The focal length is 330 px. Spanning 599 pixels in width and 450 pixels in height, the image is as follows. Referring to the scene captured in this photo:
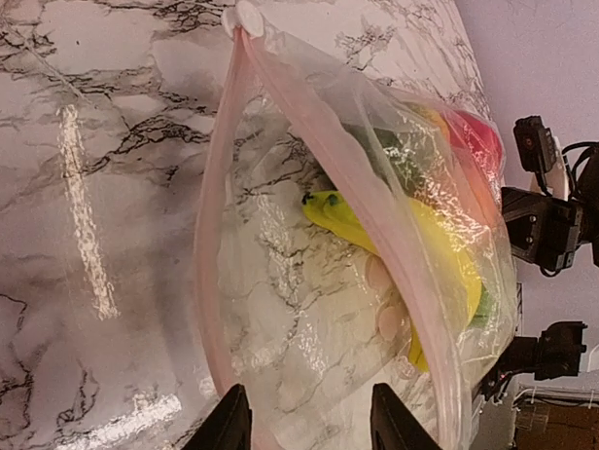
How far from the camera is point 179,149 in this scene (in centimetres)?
14.0

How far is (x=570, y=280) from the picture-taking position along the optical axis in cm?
52.3

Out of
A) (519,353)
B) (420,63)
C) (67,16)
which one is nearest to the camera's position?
(67,16)

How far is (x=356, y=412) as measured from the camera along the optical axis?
0.669ft

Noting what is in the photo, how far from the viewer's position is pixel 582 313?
0.506m

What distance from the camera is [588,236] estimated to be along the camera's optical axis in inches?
10.67

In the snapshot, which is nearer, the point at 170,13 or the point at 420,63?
the point at 170,13

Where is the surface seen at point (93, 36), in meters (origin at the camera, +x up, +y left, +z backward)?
(0.085, 0.093, -0.111)

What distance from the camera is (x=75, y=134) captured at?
108 millimetres

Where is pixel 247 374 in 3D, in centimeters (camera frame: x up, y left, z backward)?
(-7.5, 2.6, -15.2)

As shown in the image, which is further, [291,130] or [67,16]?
[291,130]

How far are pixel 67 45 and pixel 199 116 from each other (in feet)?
0.242

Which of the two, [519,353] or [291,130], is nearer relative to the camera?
[291,130]

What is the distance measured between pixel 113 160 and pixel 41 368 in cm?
8.9

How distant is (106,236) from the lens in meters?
0.116

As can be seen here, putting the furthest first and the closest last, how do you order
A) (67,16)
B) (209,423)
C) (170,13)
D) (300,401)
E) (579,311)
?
(579,311) > (300,401) > (170,13) > (67,16) > (209,423)

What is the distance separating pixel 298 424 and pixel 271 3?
266 mm

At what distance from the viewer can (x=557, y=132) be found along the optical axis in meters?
0.488

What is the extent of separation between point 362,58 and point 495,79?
1.628 feet

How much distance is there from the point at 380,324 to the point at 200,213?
15.5cm

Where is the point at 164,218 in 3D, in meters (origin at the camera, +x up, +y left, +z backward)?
(0.003, 0.058, -0.134)

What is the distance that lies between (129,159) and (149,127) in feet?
0.057

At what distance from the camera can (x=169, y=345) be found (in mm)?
129
